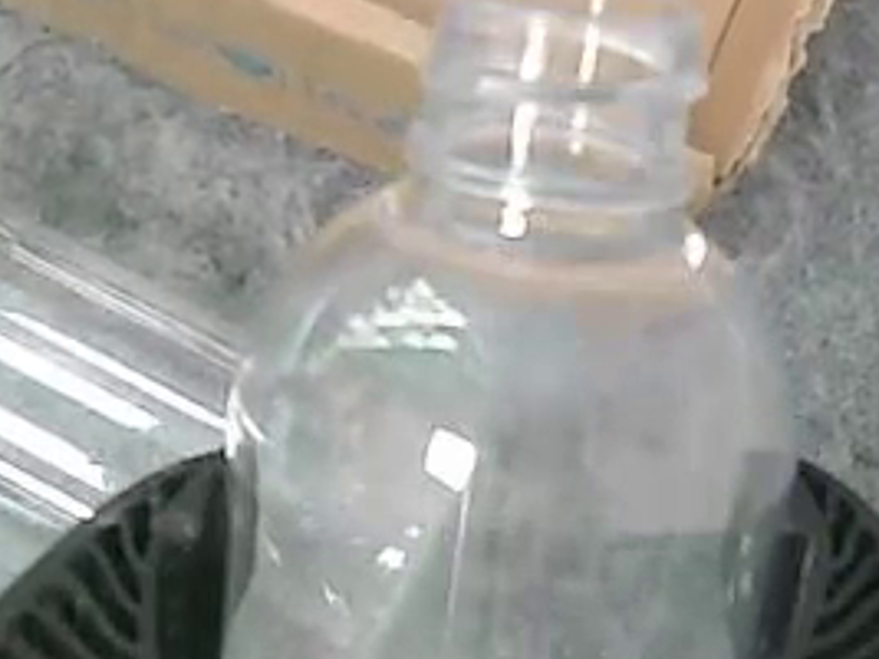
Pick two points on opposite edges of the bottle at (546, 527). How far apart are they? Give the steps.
Physical size ≈ 4.8 cm
Edge pixels: (246, 503), (761, 545)
Apparent size = √((761 - 246)² + (545 - 503)²) = 517 px
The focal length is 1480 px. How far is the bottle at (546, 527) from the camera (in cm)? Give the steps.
Distance from the camera = focal length · physical size / apparent size = 1480 · 4.8 / 517 = 13.7 cm
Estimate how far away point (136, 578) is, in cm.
11.5
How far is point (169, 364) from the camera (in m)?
0.229
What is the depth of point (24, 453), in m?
0.223
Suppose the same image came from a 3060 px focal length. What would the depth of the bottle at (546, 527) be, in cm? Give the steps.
Distance from the camera = focal length · physical size / apparent size = 3060 · 4.8 / 517 = 28.4 cm
